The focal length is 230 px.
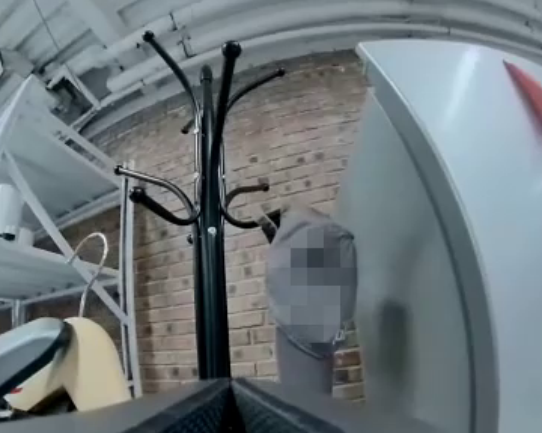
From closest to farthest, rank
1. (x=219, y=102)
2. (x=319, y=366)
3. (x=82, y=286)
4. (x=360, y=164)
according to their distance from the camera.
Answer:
(x=319, y=366) < (x=219, y=102) < (x=360, y=164) < (x=82, y=286)

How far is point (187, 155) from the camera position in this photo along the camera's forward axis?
42.77 inches

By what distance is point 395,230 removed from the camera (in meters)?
0.353

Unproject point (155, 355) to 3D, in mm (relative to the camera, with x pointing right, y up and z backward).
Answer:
(-456, -551, -723)

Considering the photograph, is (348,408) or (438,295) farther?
(438,295)

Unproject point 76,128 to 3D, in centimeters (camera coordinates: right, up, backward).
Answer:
(-123.5, 66.2, -118.5)

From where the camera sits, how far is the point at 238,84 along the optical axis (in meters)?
1.240

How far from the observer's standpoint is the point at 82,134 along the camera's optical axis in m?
1.352

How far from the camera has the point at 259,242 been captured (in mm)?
857

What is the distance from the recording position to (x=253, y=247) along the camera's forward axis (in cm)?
85.4

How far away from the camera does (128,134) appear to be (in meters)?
1.241

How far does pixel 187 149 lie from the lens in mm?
1103

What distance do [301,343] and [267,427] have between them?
18.4 cm

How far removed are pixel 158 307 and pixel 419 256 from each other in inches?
35.17

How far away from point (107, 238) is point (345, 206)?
107.5cm

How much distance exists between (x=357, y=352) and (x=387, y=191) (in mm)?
579

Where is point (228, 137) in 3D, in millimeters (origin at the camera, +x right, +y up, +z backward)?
(-194, 381, -1084)

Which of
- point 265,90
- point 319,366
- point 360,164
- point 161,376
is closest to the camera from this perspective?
point 319,366

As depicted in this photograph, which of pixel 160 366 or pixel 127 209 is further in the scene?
pixel 127 209

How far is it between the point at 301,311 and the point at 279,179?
2.480 feet

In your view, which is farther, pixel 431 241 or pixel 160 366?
pixel 160 366

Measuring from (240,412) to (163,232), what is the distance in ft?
3.200

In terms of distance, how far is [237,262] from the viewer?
2.752ft
